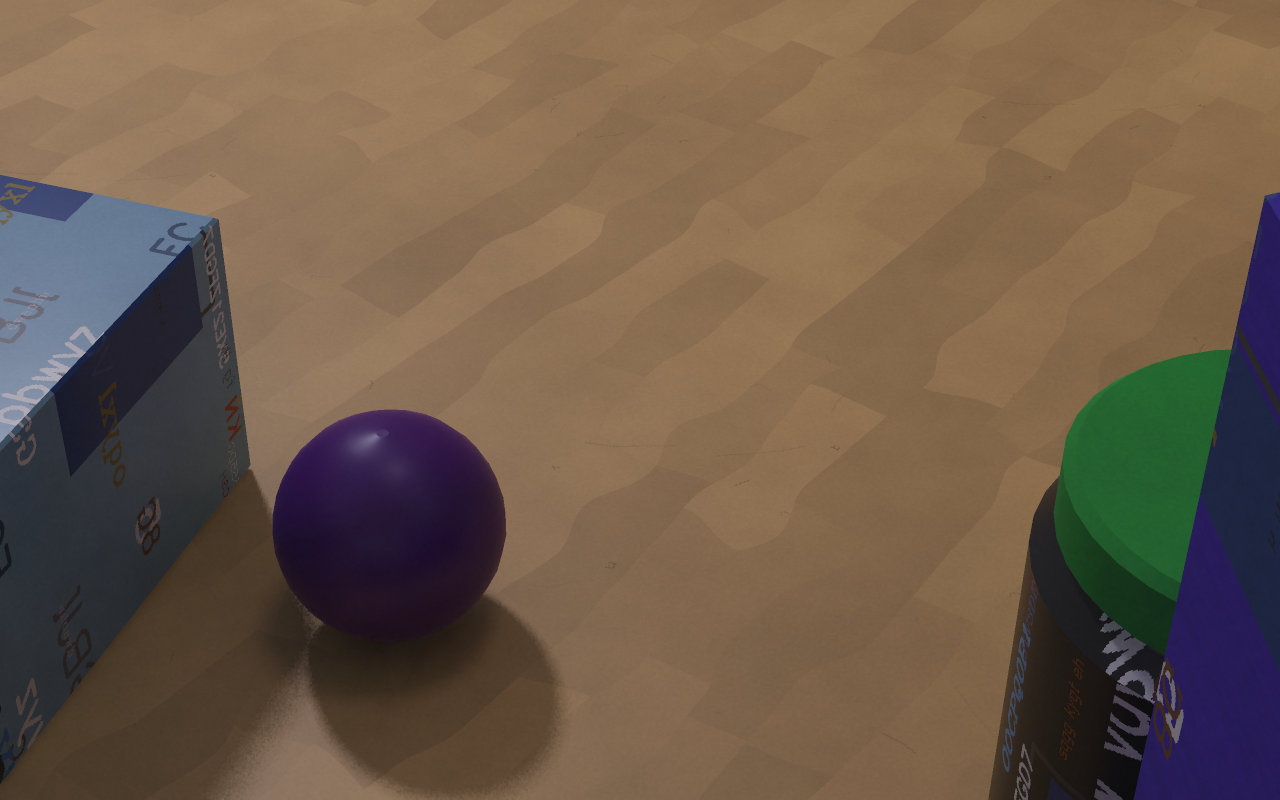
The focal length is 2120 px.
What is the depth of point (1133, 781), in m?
0.338
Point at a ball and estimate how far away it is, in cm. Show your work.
Position in the image: (389, 525)
Edge pixels: (307, 443), (471, 607)
Span in pixels = √((471 − 307)² + (607 − 443)²) = 232 px
Physical span ≈ 4.8 cm
Distance from the camera = focal length × physical span / span in pixels = 2120 × 4.8 / 232 = 43.9 cm
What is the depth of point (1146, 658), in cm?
33.0
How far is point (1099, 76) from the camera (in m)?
0.658
